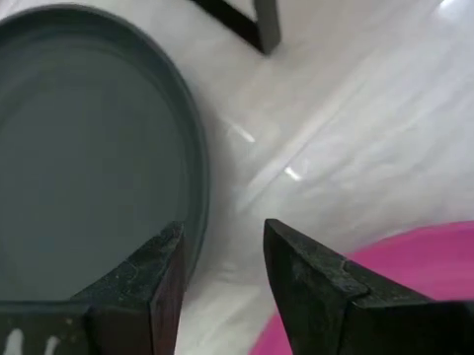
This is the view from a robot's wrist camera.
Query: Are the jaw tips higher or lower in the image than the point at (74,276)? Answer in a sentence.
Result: In the image, the jaw tips appear higher than the point at (74,276).
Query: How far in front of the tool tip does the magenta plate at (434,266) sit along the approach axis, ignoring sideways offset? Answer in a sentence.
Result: The gripper's remaining advance to be level with the magenta plate at (434,266) is 1.7 centimetres.
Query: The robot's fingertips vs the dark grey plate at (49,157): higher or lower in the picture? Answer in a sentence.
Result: The robot's fingertips are lower in the picture.
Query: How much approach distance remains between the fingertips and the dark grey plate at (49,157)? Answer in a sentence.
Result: The approach-axis offset between the TCP and the dark grey plate at (49,157) is 9.9 centimetres.
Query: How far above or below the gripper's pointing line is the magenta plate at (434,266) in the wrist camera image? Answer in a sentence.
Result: Looking through the wrist camera, the vertical separation between the gripper's forward line and the magenta plate at (434,266) is 2.5 centimetres down.
